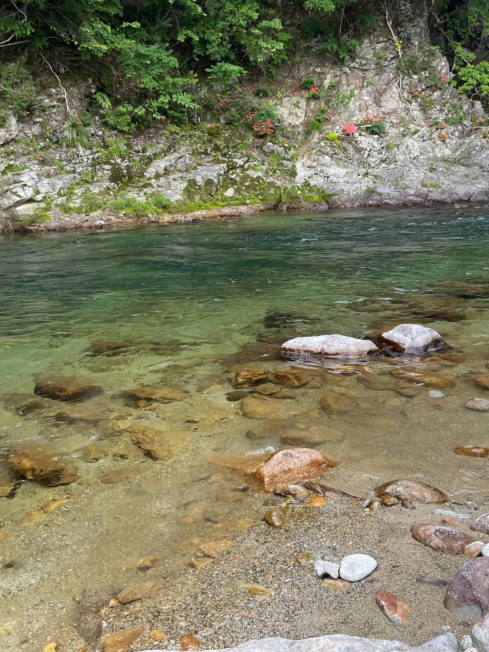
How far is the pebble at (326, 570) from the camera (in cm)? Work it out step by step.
Edge pixels: (313, 567), (339, 570)
Real size: about 12.7 cm
Apparent size = sqrt((339 - 313)^2 + (570 - 567)^2) = 26 px
Focal length: about 520 px
Depth = focal length * real size / apparent size = 520 * 12.7 / 26 = 254.0 cm
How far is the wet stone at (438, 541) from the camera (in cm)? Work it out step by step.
Edge pixels: (412, 526), (465, 547)
Real size: about 28.9 cm
Apparent size = sqrt((465 - 412)^2 + (547 - 526)^2) = 57 px
Depth = focal length * real size / apparent size = 520 * 28.9 / 57 = 263.6 cm
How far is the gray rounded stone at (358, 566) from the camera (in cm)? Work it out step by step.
Edge pixels: (339, 565), (376, 565)
Real size: about 17.8 cm
Apparent size = 376 - 339 = 37 px
Depth = focal length * real size / apparent size = 520 * 17.8 / 37 = 250.2 cm
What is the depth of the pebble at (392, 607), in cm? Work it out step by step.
Edge pixels: (377, 592), (407, 623)
Real size: about 18.6 cm
Apparent size = sqrt((407 - 377)^2 + (623 - 592)^2) = 43 px
Depth = focal length * real size / apparent size = 520 * 18.6 / 43 = 224.9 cm
